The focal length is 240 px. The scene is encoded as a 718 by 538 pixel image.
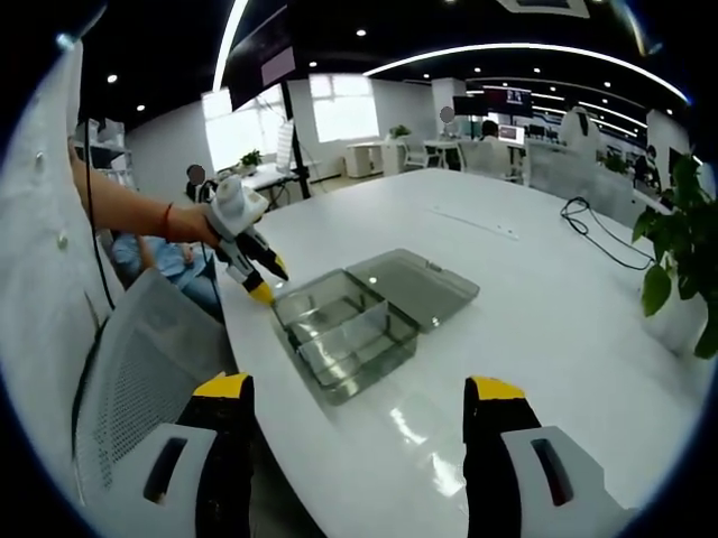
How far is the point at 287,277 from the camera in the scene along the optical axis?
0.419m

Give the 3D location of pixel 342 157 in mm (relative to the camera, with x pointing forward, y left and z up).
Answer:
(4825, 380, 2603)

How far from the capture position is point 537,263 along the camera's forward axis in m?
0.363

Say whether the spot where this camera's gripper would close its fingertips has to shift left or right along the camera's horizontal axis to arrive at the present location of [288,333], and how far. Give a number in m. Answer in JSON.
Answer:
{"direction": "left", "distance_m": 0.084}

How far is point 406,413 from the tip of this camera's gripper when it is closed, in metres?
0.111

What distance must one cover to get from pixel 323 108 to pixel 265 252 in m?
5.218

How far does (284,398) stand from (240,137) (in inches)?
196.72

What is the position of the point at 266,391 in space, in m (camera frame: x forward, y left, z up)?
(0.233, 0.107, -0.134)

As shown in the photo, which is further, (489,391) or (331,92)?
(331,92)

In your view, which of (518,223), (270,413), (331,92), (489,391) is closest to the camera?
(489,391)

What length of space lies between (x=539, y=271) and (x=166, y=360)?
1.880 ft

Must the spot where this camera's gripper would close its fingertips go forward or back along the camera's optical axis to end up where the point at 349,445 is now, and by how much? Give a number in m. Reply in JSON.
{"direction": "forward", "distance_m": 0.051}

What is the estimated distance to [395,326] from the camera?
272 millimetres

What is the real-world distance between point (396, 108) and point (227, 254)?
6.274m

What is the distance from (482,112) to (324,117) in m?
3.239

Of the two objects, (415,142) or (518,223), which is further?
(415,142)

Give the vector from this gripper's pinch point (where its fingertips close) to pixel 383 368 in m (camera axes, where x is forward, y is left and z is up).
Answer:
(0.099, -0.019, -0.032)

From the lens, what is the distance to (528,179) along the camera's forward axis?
1.346 meters

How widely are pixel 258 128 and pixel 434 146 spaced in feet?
11.007

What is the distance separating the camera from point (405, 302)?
0.978 ft

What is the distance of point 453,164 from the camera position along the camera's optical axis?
3.558m

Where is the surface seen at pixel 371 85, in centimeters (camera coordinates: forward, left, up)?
(435.9, -28.8, 451.5)

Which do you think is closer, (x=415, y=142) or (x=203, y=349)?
(x=203, y=349)

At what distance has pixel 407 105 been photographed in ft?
16.256

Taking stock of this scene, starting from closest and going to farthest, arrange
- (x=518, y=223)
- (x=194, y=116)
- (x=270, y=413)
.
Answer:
1. (x=270, y=413)
2. (x=518, y=223)
3. (x=194, y=116)

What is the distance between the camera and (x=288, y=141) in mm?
835

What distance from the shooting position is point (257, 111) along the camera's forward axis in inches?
141.43
